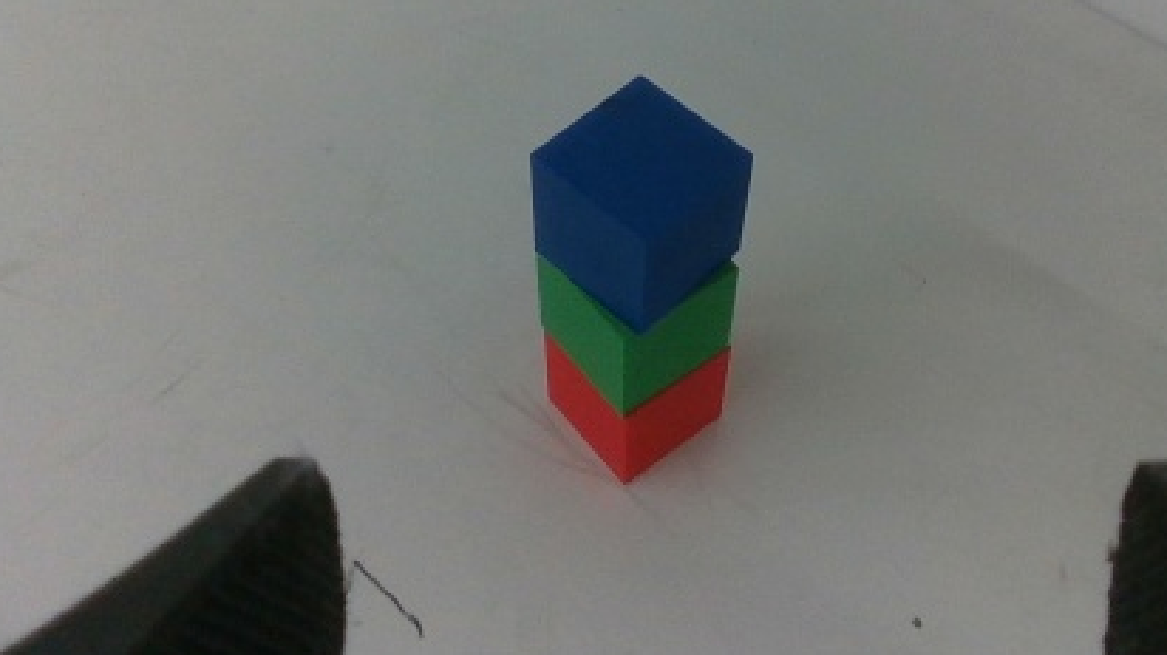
Q: Is the blue cube at (644, 174) small enough across to fit a 30 mm opening? (yes/no)
A: no
